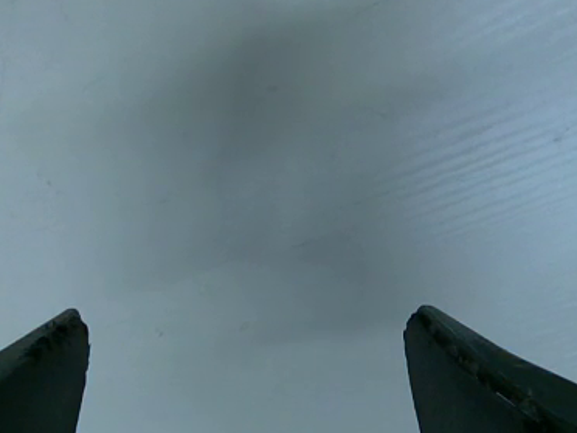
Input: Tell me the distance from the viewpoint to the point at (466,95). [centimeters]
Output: I'd say 20.0 centimeters.
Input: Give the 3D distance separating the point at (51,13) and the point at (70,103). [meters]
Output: Approximately 0.032 meters.
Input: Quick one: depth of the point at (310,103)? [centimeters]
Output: Roughly 20.8 centimeters.
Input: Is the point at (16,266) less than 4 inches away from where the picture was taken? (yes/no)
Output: no
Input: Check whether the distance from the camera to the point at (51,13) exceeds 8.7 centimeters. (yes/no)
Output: yes
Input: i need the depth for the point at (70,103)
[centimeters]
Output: Around 21.9 centimeters.
